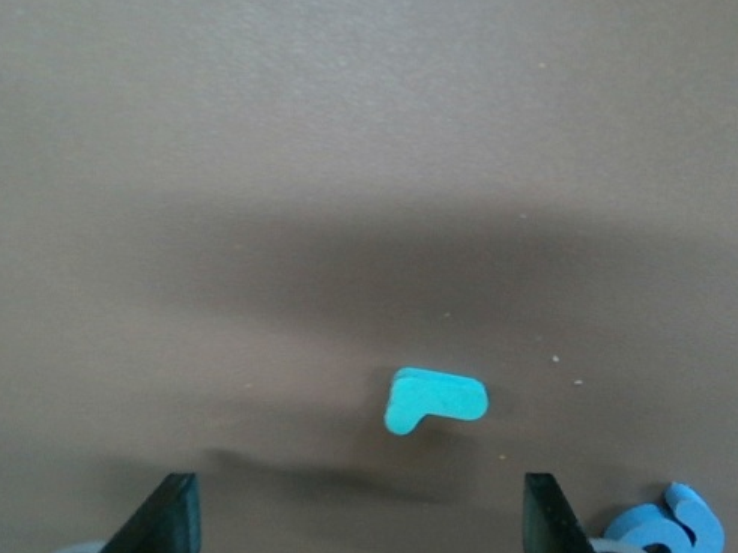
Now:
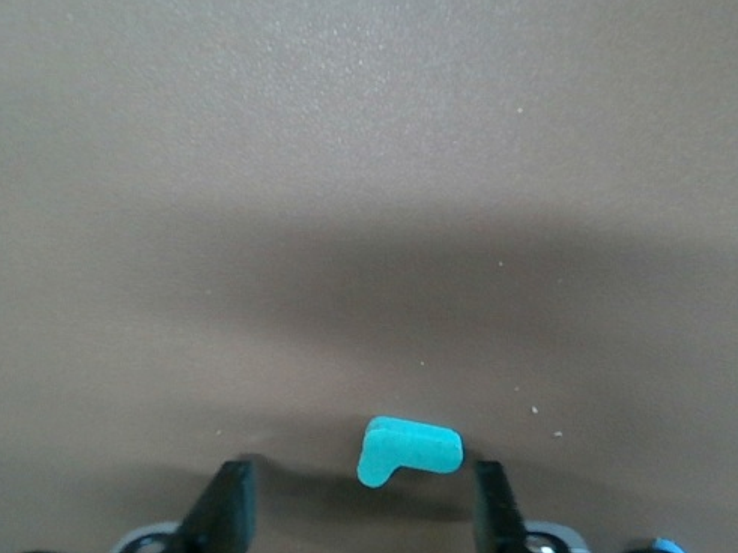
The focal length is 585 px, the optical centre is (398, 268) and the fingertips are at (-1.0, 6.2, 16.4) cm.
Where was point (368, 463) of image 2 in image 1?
[396, 411]
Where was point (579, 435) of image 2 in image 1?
[598, 385]
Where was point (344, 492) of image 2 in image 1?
[373, 439]
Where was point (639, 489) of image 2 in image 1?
[656, 436]
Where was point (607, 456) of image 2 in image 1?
[625, 406]
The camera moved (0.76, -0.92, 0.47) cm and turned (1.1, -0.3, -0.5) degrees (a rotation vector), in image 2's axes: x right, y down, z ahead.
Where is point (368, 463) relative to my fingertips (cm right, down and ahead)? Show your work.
In image 1: (396, 411)
Lens distortion: small
Without the rotation = (396, 411) rotated by (-1.1, 0.3, 0.5) degrees = (398, 423)
Disparity in y = 423 - 463 = -40 px
Pixels from centre = 423 - 268 = 155 px
Depth = (focal length × move down - pixels from centre × move ahead) / disparity = (585 × (-0.92) - 155 × 0.47) / (-40) = (-538.2 - 72.85) / (-40) = -611.05 / (-40) = 15.3 cm
Right of the camera = (x - centre x) × depth / focal length = (368 - 398) × 15.3 / 585 = -0.8 cm
Down from the camera = (y - centre y) × depth / focal length = (463 - 268) × 15.3 / 585 = 5.1 cm
Offset = (right, down, depth) - fingertips = (-0.8, 5.1, 15.3) - (-1.0, 6.2, 16.4) = (0.2, -1.1, -1.1) cm
Is that point where the fingertips would close? maybe
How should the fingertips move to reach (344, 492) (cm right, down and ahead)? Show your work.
In image 1: (373, 439)
Lens distortion: small
Without the rotation = (373, 439) rotated by (-1.1, 0.3, 0.5) degrees = (374, 451)
Disparity in y = 451 - 492 = -41 px
Pixels from centre = 451 - 268 = 183 px
Depth = (focal length × move down - pixels from centre × move ahead) / disparity = (585 × (-0.92) - 183 × 0.47) / (-41) = (-538.2 - 86.01) / (-41) = -624.21 / (-41) = 15.2 cm
Right of the camera = (x - centre x) × depth / focal length = (344 - 398) × 15.2 / 585 = -1.4 cm
Down from the camera = (y - centre y) × depth / focal length = (492 - 268) × 15.2 / 585 = 5.8 cm
Offset = (right, down, depth) - fingertips = (-1.4, 5.8, 15.2) - (-1.0, 6.2, 16.4) = (-0.4, -0.4, -1.2) cm
Is that point where the fingertips would close? yes
